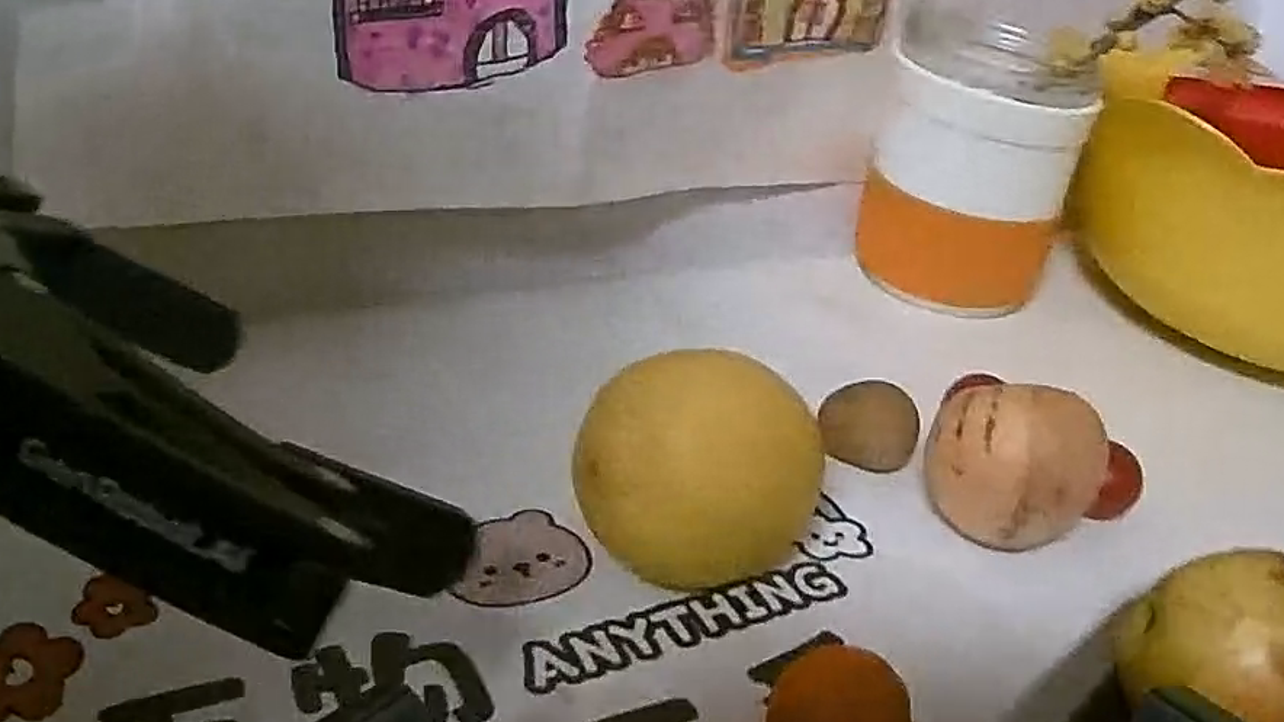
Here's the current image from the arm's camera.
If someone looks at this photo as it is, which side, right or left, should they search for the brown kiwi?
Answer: right
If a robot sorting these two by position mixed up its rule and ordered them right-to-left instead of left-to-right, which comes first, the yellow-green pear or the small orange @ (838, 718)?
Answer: the yellow-green pear
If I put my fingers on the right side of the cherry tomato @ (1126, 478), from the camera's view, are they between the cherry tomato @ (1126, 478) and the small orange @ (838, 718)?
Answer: no
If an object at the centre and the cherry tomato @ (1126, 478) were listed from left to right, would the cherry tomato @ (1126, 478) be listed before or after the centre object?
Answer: after
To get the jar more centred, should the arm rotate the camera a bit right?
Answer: yes
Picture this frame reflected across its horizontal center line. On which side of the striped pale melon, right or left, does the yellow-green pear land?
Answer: right
